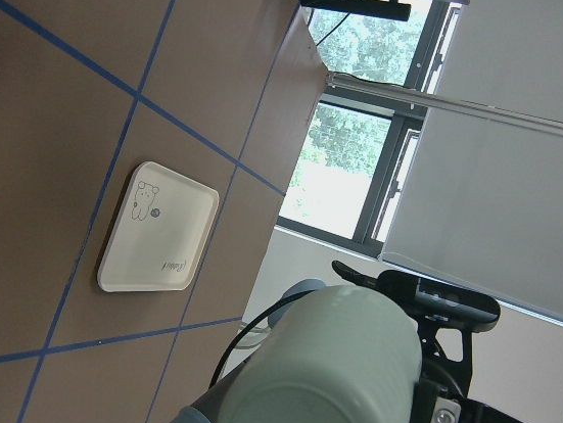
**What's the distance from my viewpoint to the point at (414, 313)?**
34.4 centimetres

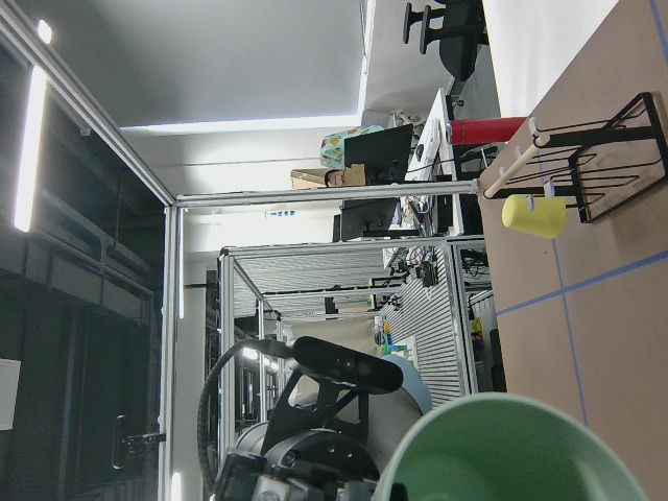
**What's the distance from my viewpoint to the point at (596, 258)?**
85.4 centimetres

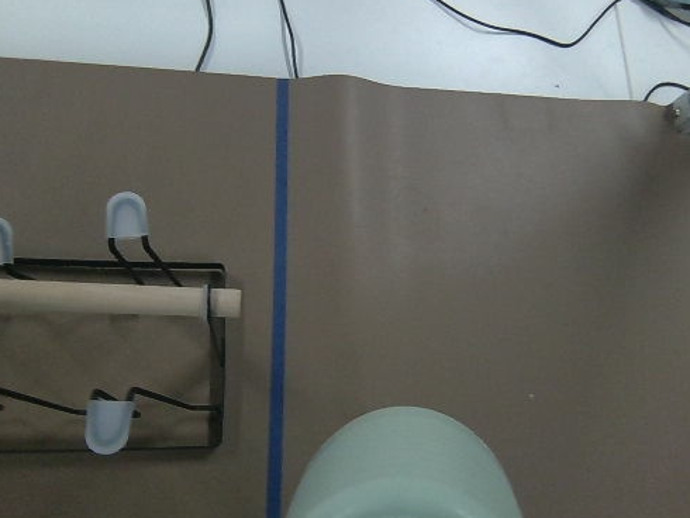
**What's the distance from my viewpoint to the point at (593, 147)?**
58.5 centimetres

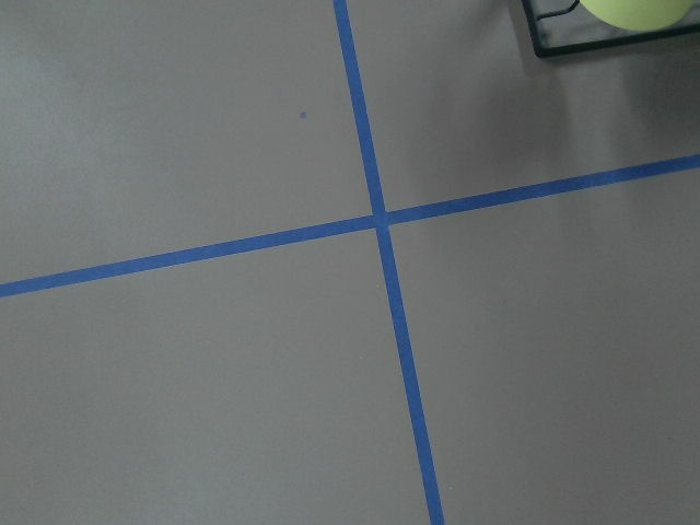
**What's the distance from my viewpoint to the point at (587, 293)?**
37.5 centimetres

